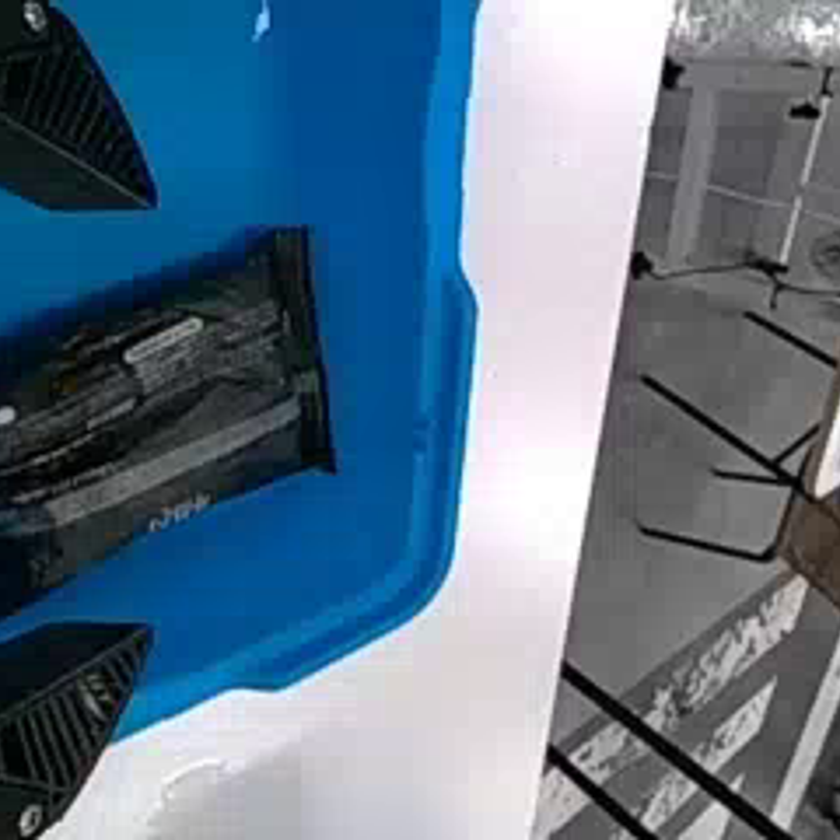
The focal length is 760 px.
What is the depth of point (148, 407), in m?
0.23
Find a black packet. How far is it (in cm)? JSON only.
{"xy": [141, 411], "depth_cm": 22.5}
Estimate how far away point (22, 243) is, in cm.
21.3
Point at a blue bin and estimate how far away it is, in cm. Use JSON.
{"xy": [295, 117], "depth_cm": 24.0}
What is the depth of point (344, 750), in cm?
41.0
